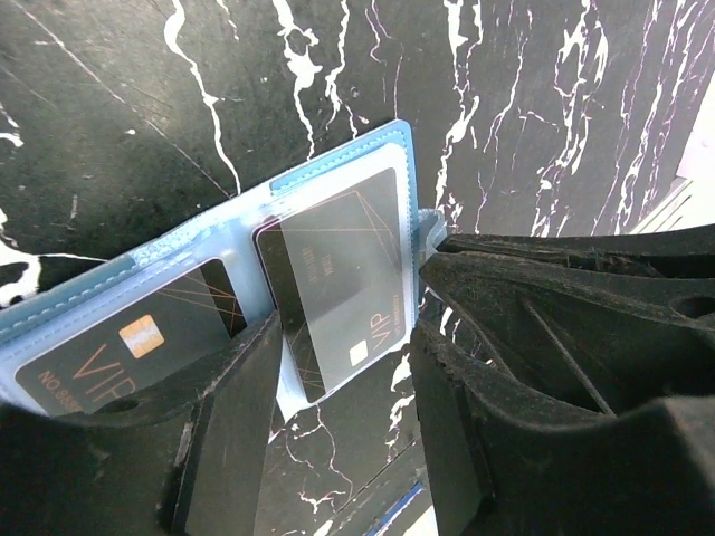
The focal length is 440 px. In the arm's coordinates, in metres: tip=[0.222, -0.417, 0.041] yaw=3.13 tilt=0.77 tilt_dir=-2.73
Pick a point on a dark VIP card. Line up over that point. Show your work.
Dark VIP card: pixel (187, 321)
Where the gripper would land: (323, 311)
Error right in the image: about -0.046 m
Error up in the image: about 0.019 m (measured in the arm's xy plane; from this camera angle, the point appears below the landing spot)
Image right, in the arm's axes = (cos(yaw), sin(yaw)) = (cos(3.13), sin(3.13)) = (-1.000, 0.012)
Image up, in the arm's axes = (-sin(yaw), cos(yaw)) = (-0.012, -1.000)
Move = error right * image right + error up * image up = -0.046 * (-1.000, 0.012) + 0.019 * (-0.012, -1.000) = (0.046, -0.020) m
New position = tip + move = (0.222, -0.417) + (0.046, -0.020) = (0.268, -0.437) m
Length of the move = sqrt(0.046^2 + (-0.020)^2) = 0.050 m
Lined up before moving (within 0.02 m)? 0.050 >= 0.02, so no
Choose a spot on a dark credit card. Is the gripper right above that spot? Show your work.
Dark credit card: pixel (331, 259)
Where the gripper would land: (323, 311)
Error right in the image: about 0.004 m
Error up in the image: about 0.020 m
Image right, in the arm's axes = (cos(yaw), sin(yaw)) = (cos(3.13), sin(3.13)) = (-1.000, 0.012)
Image up, in the arm's axes = (-sin(yaw), cos(yaw)) = (-0.012, -1.000)
Move = error right * image right + error up * image up = 0.004 * (-1.000, 0.012) + 0.020 * (-0.012, -1.000) = (-0.004, -0.020) m
New position = tip + move = (0.222, -0.417) + (-0.004, -0.020) = (0.218, -0.437) m
Length of the move = sqrt((-0.004)^2 + (-0.020)^2) = 0.02040 m
Lined up (within 0.02 m)? 0.02040 >= 0.02, so no
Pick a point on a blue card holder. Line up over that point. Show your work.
Blue card holder: pixel (38, 326)
Where the gripper would land: (323, 311)
Error right in the image: about -0.077 m
Error up in the image: about 0.032 m (measured in the arm's xy plane; from this camera angle, the point appears below the landing spot)
Image right, in the arm's axes = (cos(yaw), sin(yaw)) = (cos(3.13), sin(3.13)) = (-1.000, 0.012)
Image up, in the arm's axes = (-sin(yaw), cos(yaw)) = (-0.012, -1.000)
Move = error right * image right + error up * image up = -0.077 * (-1.000, 0.012) + 0.032 * (-0.012, -1.000) = (0.077, -0.033) m
New position = tip + move = (0.222, -0.417) + (0.077, -0.033) = (0.299, -0.450) m
Length of the move = sqrt(0.077^2 + (-0.033)^2) = 0.084 m
Lined up before moving (within 0.02 m)? 0.084 >= 0.02, so no
